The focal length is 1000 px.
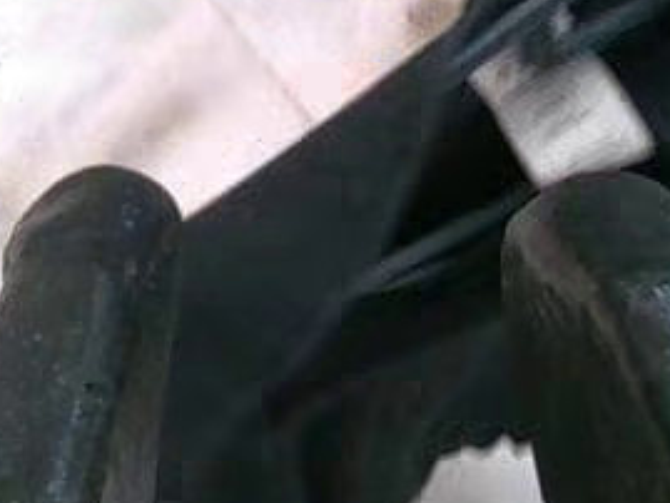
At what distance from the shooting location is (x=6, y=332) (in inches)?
2.73

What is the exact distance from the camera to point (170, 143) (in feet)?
3.189

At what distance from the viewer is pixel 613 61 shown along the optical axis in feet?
0.754

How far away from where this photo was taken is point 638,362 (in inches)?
2.82

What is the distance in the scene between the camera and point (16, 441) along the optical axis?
0.060 meters

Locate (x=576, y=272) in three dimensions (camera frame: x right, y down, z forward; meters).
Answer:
(0.020, 0.002, 0.084)

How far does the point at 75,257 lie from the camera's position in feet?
0.259

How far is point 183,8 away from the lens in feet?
3.465

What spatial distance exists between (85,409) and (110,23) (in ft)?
3.392

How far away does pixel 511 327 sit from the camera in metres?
0.100

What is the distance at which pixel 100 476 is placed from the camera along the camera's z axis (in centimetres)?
6.0

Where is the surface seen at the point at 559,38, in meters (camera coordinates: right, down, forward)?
(0.049, -0.047, 0.223)

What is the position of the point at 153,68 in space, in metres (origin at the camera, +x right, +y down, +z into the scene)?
(-0.191, -0.188, 1.013)
